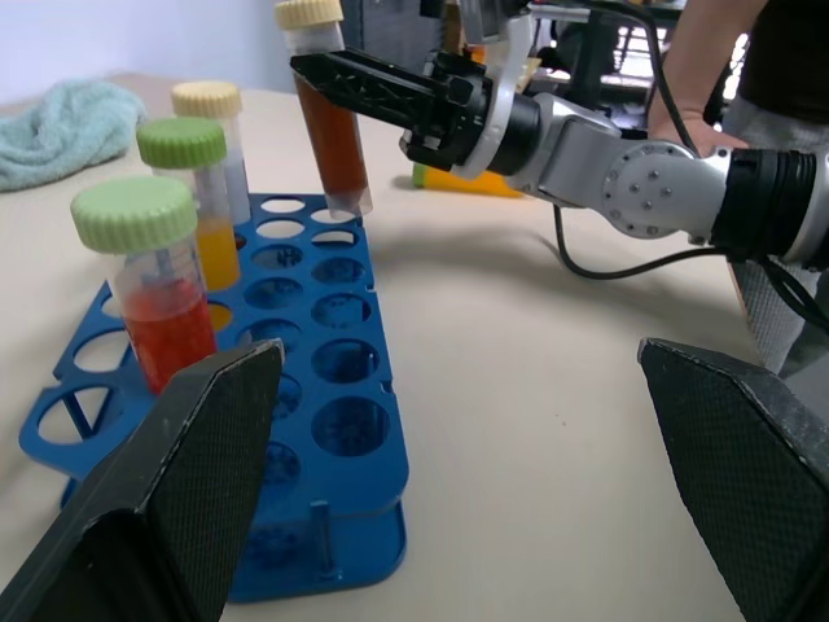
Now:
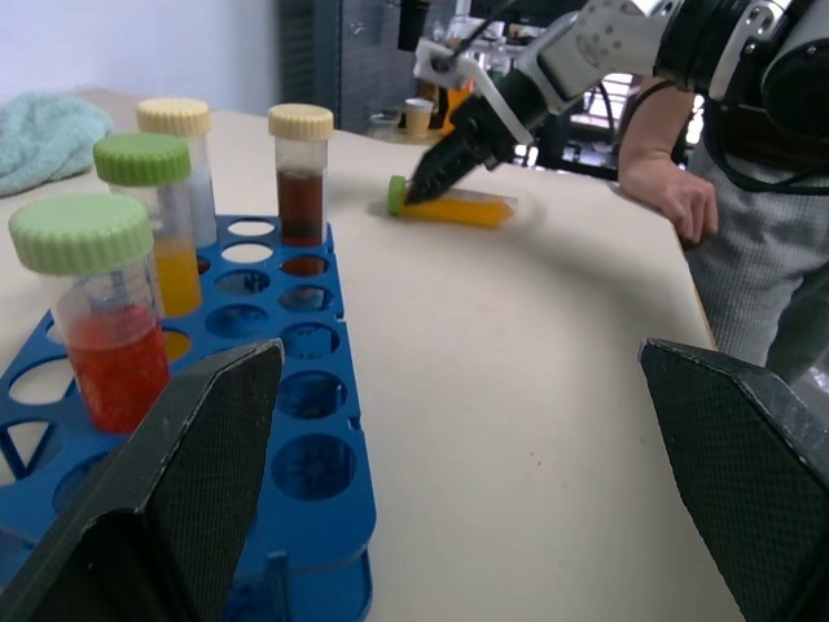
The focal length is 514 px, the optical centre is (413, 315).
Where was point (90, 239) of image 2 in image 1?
[142, 219]
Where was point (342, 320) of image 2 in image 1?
[373, 291]
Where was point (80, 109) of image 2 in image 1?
[113, 94]
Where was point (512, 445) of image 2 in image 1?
[537, 407]
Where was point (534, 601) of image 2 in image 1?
[558, 550]
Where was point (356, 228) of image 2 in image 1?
[383, 202]
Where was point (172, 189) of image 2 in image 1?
[210, 170]
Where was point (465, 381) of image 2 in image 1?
[492, 348]
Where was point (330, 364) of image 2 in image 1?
[362, 332]
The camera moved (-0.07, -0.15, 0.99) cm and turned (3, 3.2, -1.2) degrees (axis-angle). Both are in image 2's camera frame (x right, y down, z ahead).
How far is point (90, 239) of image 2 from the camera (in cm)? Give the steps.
Same point in image 1: (142, 219)
Lens distortion: small
Corrected for the turn = (142, 219) rotated by (-3, -3.2, 1.2) degrees = (109, 238)
Shift in x = 109 − 90 = 19 px
Pixels from centre = 109 − 413 = -304 px
Depth = (focal length × move right − pixels from centre × move ahead) ÷ shift = (514 × (-0.07) − (-304) × 0.99) ÷ 19 = (-35.98 − (-300.96)) ÷ 19 = 264.98 ÷ 19 = 13.9 cm
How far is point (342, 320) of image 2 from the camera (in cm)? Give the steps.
Same point in image 1: (373, 291)
Lens distortion: small
Corrected for the turn = (373, 291) rotated by (-3, -3.2, 1.2) degrees = (344, 317)
Shift in y = 317 − 320 = -3 px, too small to triangulate
Estimated depth ≈ 24.2 cm
